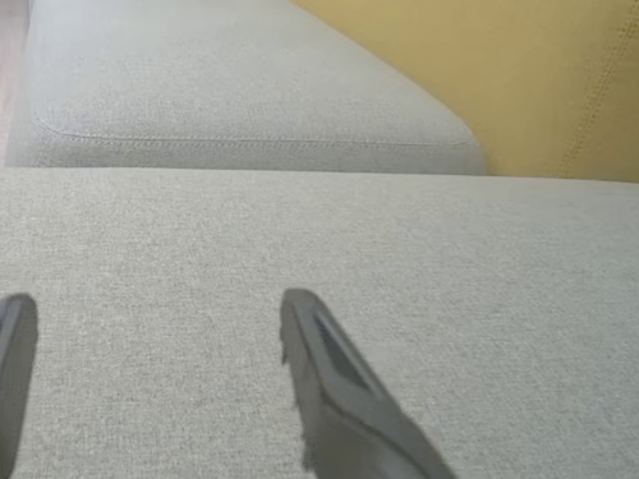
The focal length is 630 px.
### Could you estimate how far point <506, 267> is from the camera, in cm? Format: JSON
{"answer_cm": 42.7}

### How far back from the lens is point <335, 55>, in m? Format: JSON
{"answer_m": 0.934}

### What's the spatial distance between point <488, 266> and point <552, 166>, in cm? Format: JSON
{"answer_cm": 43.1}

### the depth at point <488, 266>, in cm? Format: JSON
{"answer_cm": 42.6}

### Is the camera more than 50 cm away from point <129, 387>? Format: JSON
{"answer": false}

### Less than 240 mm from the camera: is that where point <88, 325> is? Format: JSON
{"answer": false}

